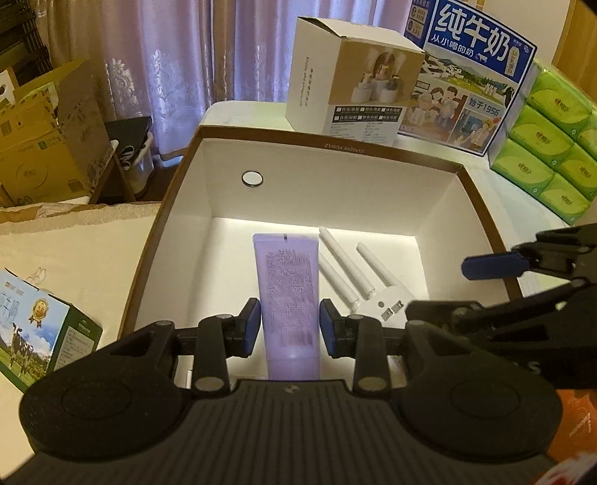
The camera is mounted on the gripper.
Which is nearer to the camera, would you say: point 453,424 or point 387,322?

Between point 453,424 and point 387,322, the one closer to the camera is point 453,424.

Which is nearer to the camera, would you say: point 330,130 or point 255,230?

Between point 330,130 and point 255,230, the one closer to the camera is point 255,230.

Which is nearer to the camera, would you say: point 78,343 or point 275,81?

Between point 78,343 and point 275,81, the one closer to the camera is point 78,343.

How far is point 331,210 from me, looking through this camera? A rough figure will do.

The scene depth at point 331,210 is 0.28 m.

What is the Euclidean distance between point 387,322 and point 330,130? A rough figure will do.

The vector from point 387,322 to point 330,130 has a length of 0.24 m.

